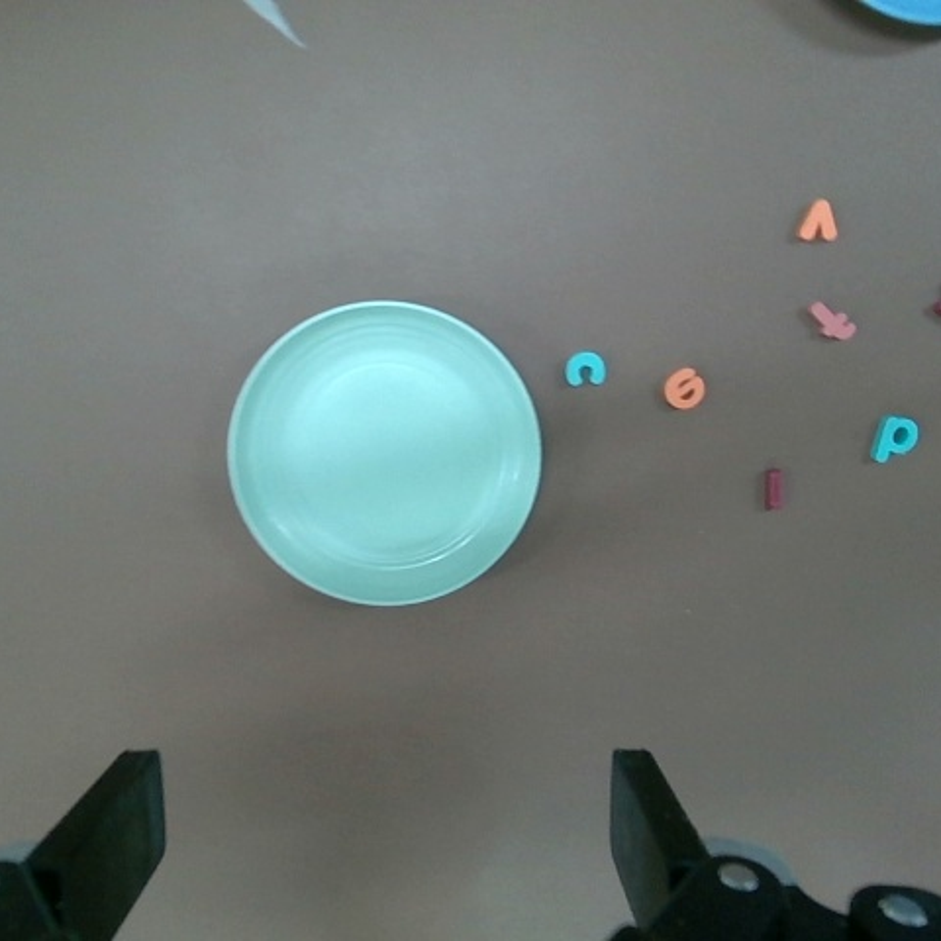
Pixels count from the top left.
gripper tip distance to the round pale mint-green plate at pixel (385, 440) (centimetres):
35.0
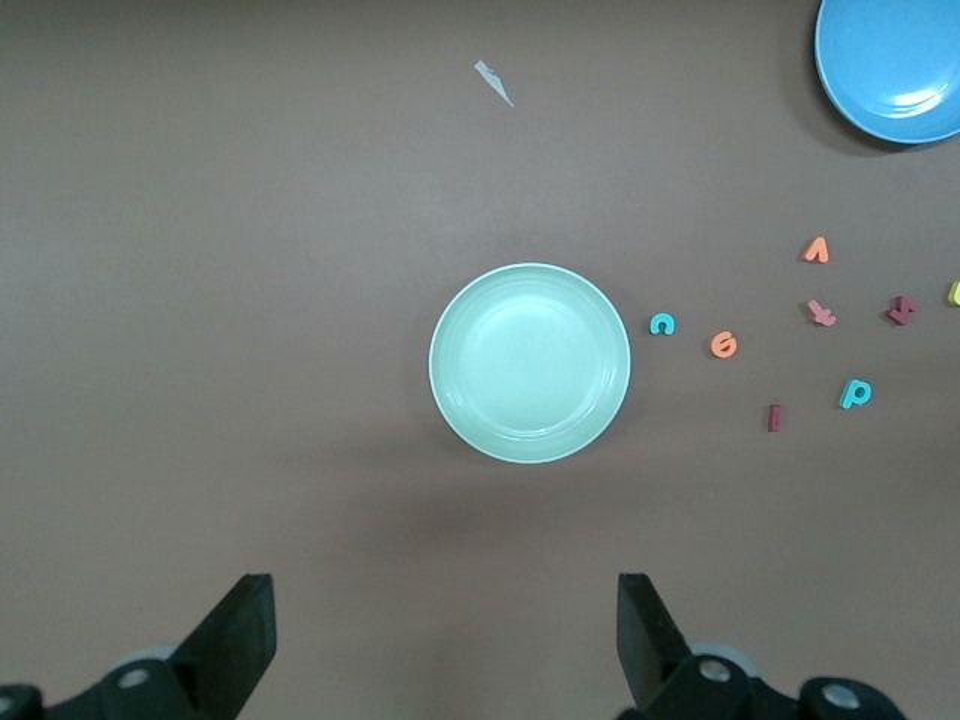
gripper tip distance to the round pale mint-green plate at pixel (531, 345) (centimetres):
43.6
